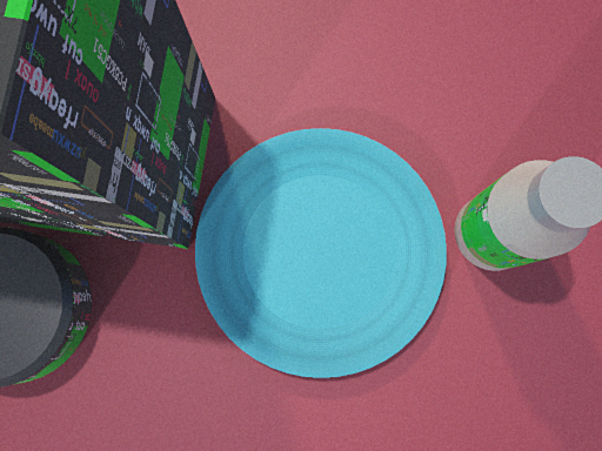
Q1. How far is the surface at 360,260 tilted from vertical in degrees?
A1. About 90°.

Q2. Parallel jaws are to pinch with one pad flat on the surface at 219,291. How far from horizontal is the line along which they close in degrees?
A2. About 66°.

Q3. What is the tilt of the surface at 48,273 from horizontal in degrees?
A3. About 1°.

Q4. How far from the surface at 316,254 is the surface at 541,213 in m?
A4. About 0.135m.

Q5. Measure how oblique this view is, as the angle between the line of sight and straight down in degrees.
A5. About 10°.

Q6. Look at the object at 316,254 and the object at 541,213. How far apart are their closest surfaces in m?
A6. About 0.008m.

